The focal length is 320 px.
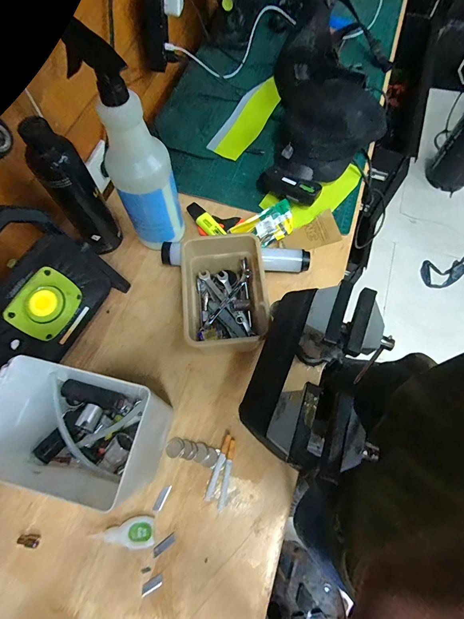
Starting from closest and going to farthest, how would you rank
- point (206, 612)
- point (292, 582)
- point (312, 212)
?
1. point (206, 612)
2. point (312, 212)
3. point (292, 582)

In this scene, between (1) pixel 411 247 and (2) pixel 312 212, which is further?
(1) pixel 411 247

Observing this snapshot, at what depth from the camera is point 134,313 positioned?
0.514 meters

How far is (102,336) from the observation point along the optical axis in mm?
493

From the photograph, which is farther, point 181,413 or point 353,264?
point 353,264

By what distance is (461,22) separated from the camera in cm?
172.5

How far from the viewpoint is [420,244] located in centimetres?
157.3

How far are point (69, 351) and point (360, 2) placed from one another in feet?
3.596

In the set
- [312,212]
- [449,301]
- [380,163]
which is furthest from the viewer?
[449,301]

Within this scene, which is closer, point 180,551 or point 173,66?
point 180,551

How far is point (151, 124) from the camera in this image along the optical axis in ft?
2.216

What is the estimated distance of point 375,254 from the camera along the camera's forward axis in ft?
4.993

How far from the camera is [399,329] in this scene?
1.443 metres

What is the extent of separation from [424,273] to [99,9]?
1524 millimetres

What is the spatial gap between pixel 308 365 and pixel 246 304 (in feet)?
0.427

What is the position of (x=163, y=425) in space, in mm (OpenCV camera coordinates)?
(-91, 154, 425)

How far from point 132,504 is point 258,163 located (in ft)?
2.014

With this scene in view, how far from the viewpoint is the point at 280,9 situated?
78.9 centimetres

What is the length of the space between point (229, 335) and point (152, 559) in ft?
0.974

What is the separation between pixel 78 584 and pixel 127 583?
0.061 meters

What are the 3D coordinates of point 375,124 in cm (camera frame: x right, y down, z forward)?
(27.4, -35.2, 61.0)

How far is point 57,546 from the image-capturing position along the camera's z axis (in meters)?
0.403

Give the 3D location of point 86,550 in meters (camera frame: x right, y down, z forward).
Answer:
(-0.183, 0.302, 0.402)
